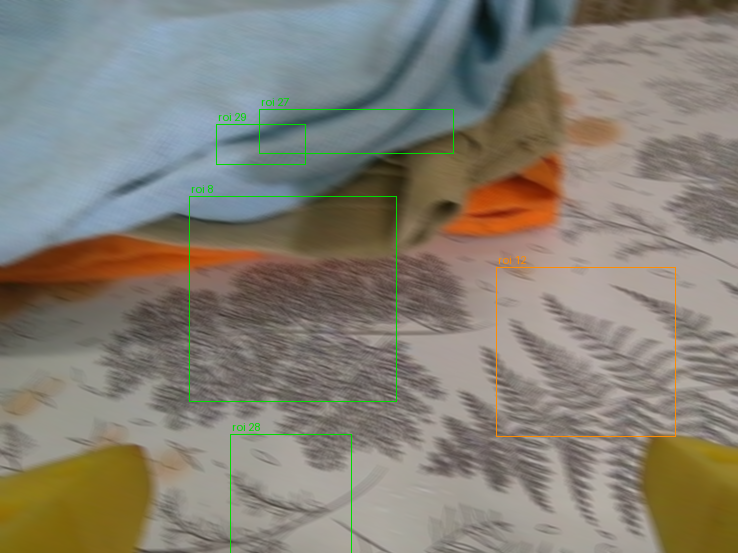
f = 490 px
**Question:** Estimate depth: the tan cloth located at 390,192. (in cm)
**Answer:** The tan cloth located at 390,192 lies at roughly 17.7cm from the camera.

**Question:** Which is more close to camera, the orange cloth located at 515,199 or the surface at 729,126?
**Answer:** From the camera's viewpoint, the closer of the orange cloth located at 515,199 and the surface at 729,126 is the orange cloth located at 515,199.

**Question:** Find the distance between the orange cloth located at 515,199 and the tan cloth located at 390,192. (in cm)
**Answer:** The 3D distance between the orange cloth located at 515,199 and the tan cloth located at 390,192 comes to 6.2cm.

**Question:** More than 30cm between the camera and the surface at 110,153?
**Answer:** No.

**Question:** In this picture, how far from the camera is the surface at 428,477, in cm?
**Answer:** Looking through the camera, the surface at 428,477 is about 15.8cm away.

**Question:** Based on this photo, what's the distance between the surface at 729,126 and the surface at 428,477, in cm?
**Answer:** The surface at 729,126 and the surface at 428,477 are 25.6cm apart.

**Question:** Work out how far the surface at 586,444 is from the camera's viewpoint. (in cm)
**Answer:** In camera coordinates, the surface at 586,444 has a depth of 15.8cm.

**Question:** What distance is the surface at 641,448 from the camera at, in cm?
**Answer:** From the viewpoint of this photo, the surface at 641,448 is 15.5cm away.

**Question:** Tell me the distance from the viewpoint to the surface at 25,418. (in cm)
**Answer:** Measured from the camera, the surface at 25,418 is 19.3cm away.

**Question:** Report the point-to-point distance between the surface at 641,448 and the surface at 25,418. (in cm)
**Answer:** Taking depth into account, the surface at 641,448 and the surface at 25,418 are 22.8cm apart.

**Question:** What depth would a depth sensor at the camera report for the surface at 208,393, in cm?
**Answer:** The z-distance from the camera to the surface at 208,393 is 19.1cm.

